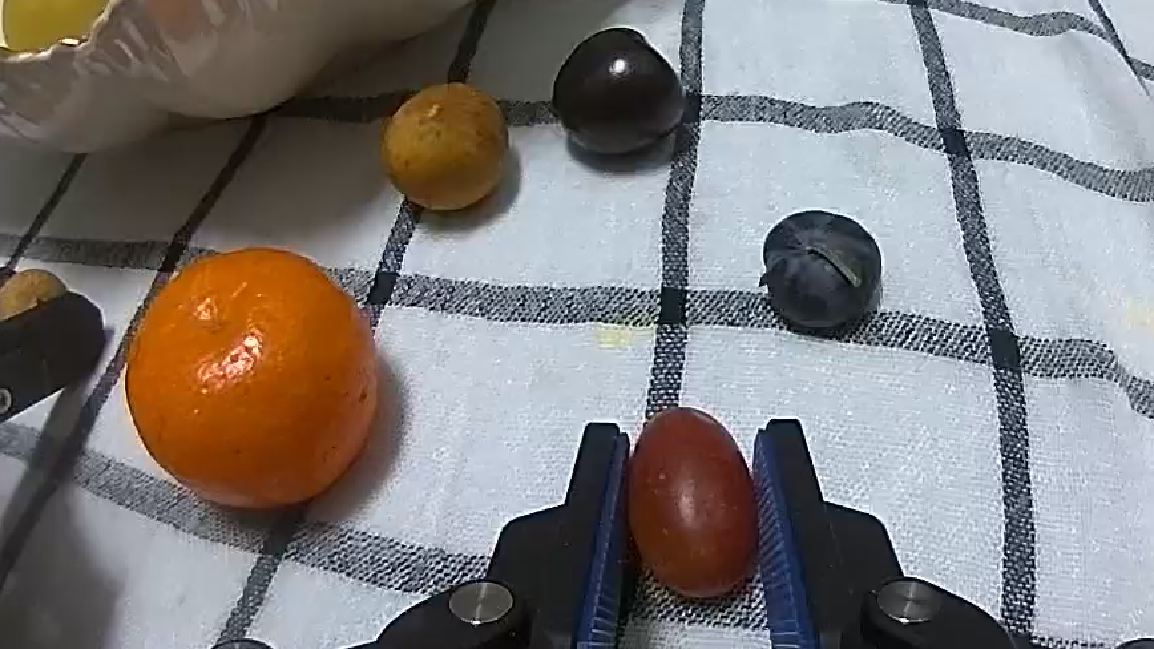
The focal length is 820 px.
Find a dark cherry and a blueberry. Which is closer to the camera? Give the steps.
Dark cherry: at (614, 92), depth ≈ 16.4 cm
Blueberry: at (822, 277), depth ≈ 13.8 cm
Comparison: 13.8 < 16.4
Closer: blueberry
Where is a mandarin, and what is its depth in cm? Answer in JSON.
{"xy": [253, 362], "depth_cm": 10.9}
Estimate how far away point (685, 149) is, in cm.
17.6
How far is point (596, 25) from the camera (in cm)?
20.9
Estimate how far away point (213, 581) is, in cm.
11.5
